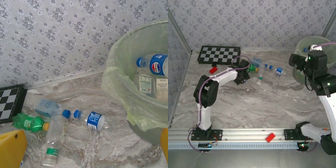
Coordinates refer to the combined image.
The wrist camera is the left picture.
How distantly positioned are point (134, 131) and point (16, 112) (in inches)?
19.57

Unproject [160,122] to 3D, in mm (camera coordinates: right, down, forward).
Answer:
(140, 71, 240)

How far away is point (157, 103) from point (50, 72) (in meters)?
0.572

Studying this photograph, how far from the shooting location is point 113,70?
0.267m

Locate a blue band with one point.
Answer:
(158, 64)

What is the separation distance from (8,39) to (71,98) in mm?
344

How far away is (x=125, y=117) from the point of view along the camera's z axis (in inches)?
19.60

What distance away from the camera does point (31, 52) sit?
60.0 centimetres

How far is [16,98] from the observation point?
64.6cm

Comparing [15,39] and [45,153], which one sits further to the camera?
[15,39]

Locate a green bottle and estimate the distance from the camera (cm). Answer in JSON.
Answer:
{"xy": [28, 122], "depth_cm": 52.2}

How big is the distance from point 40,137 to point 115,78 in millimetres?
419

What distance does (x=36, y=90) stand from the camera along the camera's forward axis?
702 mm

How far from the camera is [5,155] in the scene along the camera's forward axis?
0.251ft

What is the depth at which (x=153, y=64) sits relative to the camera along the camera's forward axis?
1.080ft

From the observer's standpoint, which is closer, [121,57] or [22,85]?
[121,57]

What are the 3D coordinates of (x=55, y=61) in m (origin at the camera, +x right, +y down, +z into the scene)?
(-0.133, -0.104, 0.649)

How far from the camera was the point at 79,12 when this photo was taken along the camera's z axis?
48.9 cm

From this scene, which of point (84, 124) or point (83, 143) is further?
point (84, 124)
